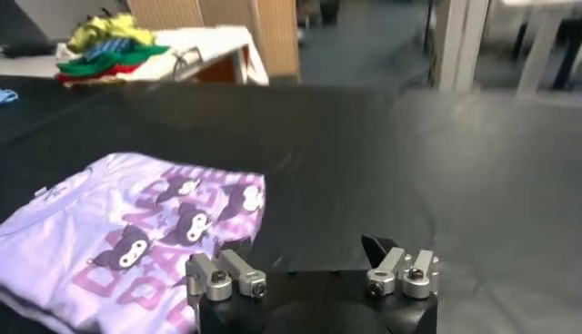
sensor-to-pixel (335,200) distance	33.5 cm
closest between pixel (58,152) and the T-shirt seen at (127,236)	The T-shirt seen at (127,236)
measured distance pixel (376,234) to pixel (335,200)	6.4 cm
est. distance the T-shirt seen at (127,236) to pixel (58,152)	35.4 cm
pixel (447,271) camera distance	24.9 cm
